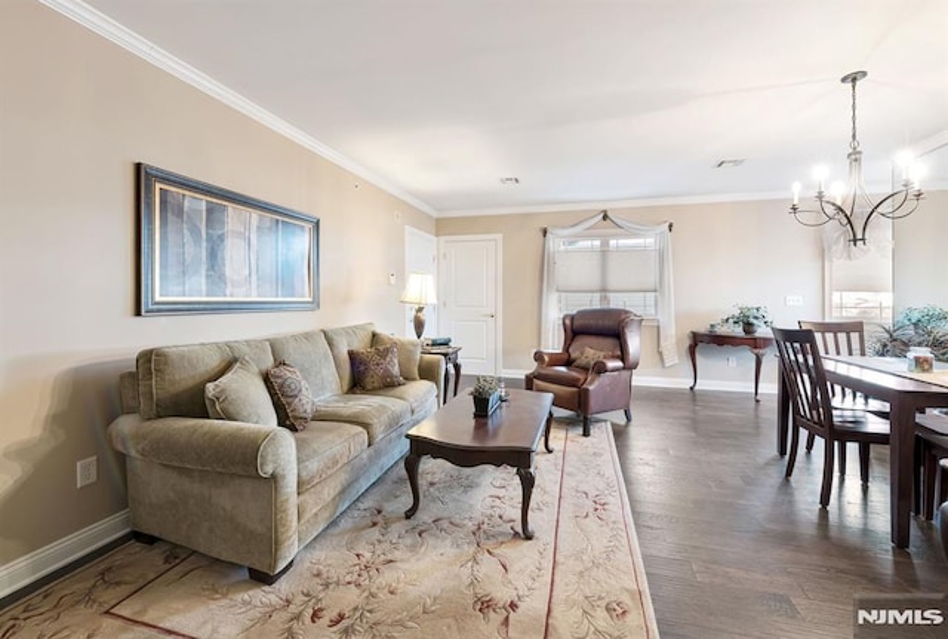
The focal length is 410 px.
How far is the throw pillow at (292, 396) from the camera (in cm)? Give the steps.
Endpoints: (280, 361), (302, 430)
Real size: about 39.2 cm
Size in the image = sqrt((302 - 280)^2 + (430 - 361)^2) = 72 px
Distance from the camera = focal length * real size / size in the image = 410 * 39.2 / 72 = 223.2 cm
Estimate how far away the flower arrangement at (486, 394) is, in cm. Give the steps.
Endpoints: (486, 375), (486, 417)
Real size: about 25.0 cm
Size in the image = 417 - 375 = 42 px
Distance from the camera = focal length * real size / size in the image = 410 * 25.0 / 42 = 244.0 cm
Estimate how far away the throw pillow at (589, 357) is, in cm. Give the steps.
Endpoints: (573, 365), (610, 353)
Real size: about 37.8 cm
Size in the image = sqrt((610 - 573)^2 + (365 - 353)^2) = 39 px
Distance from the camera = focal length * real size / size in the image = 410 * 37.8 / 39 = 397.4 cm
